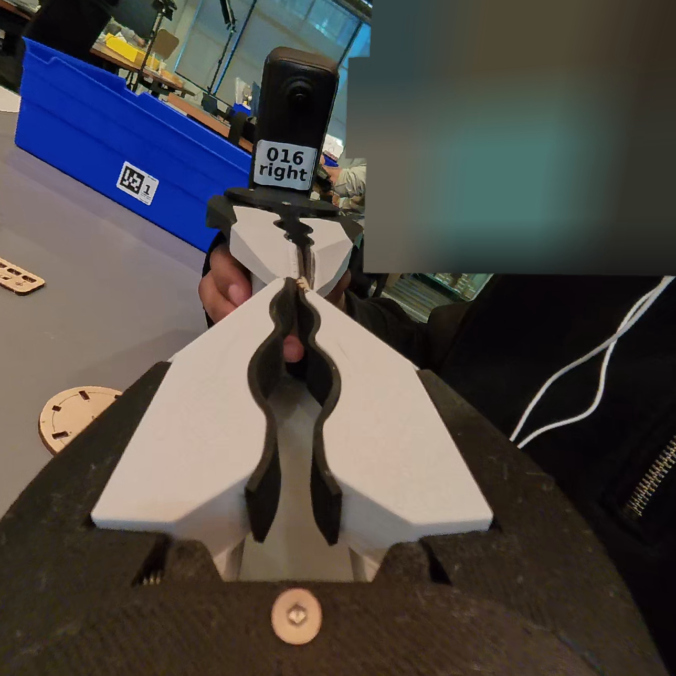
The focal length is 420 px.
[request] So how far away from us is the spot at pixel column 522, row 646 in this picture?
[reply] Somewhere near 5.1 cm.
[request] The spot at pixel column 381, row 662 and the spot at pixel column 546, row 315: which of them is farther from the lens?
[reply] I think the spot at pixel column 546, row 315.
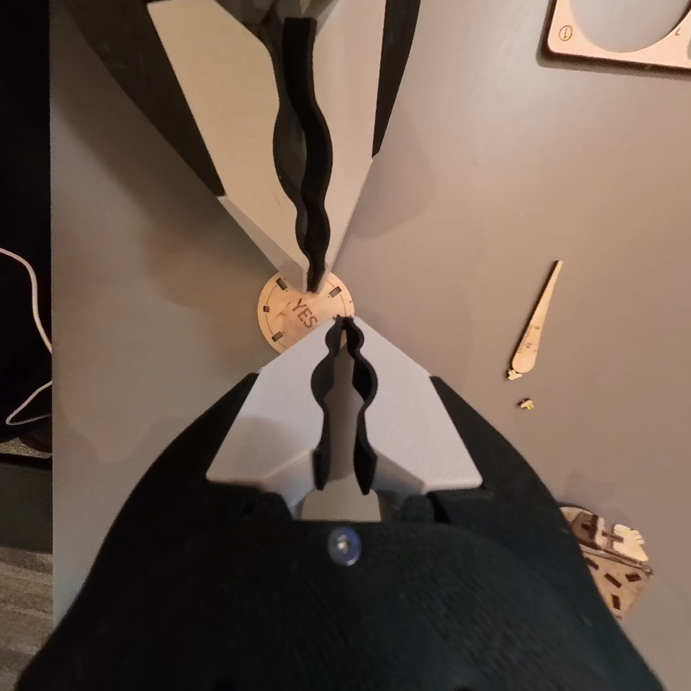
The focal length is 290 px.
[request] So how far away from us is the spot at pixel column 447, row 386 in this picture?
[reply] Somewhere near 9.1 cm.
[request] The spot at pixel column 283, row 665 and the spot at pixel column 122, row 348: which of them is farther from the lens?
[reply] I think the spot at pixel column 122, row 348.
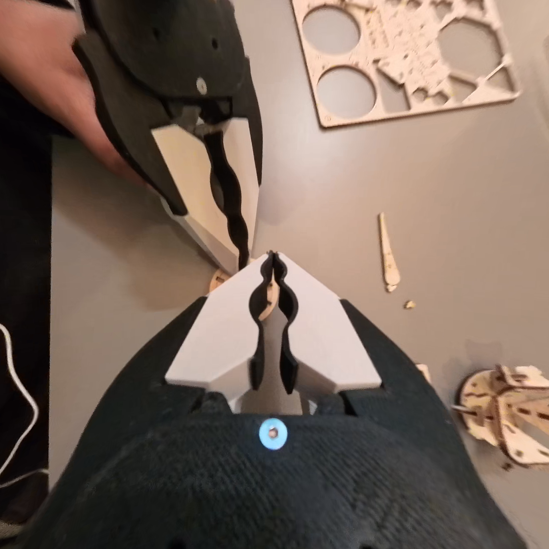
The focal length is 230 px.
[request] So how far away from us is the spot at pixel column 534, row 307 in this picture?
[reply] Somewhere near 19.1 cm.
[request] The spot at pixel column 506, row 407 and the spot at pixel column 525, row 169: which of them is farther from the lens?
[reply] I think the spot at pixel column 525, row 169.
